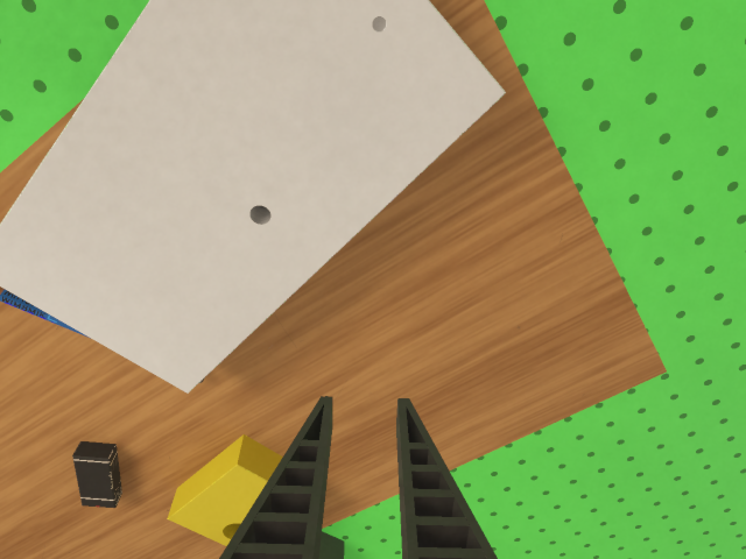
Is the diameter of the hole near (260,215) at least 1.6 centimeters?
No

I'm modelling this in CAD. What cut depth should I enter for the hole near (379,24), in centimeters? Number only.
0.3

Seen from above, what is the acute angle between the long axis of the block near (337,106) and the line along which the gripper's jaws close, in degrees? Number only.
47

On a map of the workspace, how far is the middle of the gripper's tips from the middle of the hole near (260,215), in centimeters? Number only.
4.6

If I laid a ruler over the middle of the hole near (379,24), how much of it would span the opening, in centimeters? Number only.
0.5

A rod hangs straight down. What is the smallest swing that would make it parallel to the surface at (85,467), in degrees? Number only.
90

